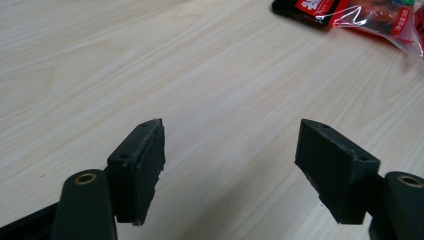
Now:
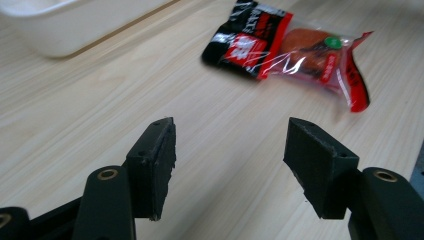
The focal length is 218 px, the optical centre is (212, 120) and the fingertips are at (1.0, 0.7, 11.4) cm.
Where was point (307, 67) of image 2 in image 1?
[377, 20]
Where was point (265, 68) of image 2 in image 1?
[336, 18]
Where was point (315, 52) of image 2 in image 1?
[387, 6]
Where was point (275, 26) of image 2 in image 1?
out of view
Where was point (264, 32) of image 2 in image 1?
out of view
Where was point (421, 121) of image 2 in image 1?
out of view
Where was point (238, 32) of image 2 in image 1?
out of view
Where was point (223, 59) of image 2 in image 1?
[294, 8]
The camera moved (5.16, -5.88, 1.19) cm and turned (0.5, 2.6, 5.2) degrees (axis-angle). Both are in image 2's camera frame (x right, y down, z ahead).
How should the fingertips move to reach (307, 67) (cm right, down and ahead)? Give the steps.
Same point in image 1: (377, 20)
Lens distortion: small
Corrected for the turn = (377, 20) rotated by (-0.5, -2.6, -5.2) degrees = (352, 12)
Disparity in y = 12 - 67 = -55 px
Pixels from centre = 12 - 120 = -108 px
Depth = (focal length · move down - pixels from centre · move ahead) / disparity = (218 · (-5.88) - (-108) · 1.19) / (-55) = (-1281.84 - (-128.52)) / (-55) = -1153.32 / (-55) = 21.0 cm
Right of the camera = (x - centre x) · depth / focal length = (307 - 212) · 21.0 / 218 = 9.2 cm
Down from the camera = (y - centre y) · depth / focal length = (67 - 120) · 21.0 / 218 = -5.1 cm
Offset = (right, down, depth) - fingertips = (9.2, -5.1, 21.0) - (1.0, 0.7, 11.4) = (8.2, -5.8, 9.6) cm
Between the fingers? no
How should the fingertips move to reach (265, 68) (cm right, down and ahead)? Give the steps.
Same point in image 1: (336, 18)
Lens distortion: small
Corrected for the turn = (336, 18) rotated by (-0.5, -2.6, -5.2) degrees = (313, 13)
Disparity in y = 13 - 68 = -55 px
Pixels from centre = 13 - 120 = -107 px
Depth = (focal length · move down - pixels from centre · move ahead) / disparity = (218 · (-5.88) - (-107) · 1.19) / (-55) = (-1281.84 - (-127.33)) / (-55) = -1154.51 / (-55) = 21.0 cm
Right of the camera = (x - centre x) · depth / focal length = (265 - 212) · 21.0 / 218 = 5.1 cm
Down from the camera = (y - centre y) · depth / focal length = (68 - 120) · 21.0 / 218 = -5.0 cm
Offset = (right, down, depth) - fingertips = (5.1, -5.0, 21.0) - (1.0, 0.7, 11.4) = (4.1, -5.7, 9.6) cm
Between the fingers? no
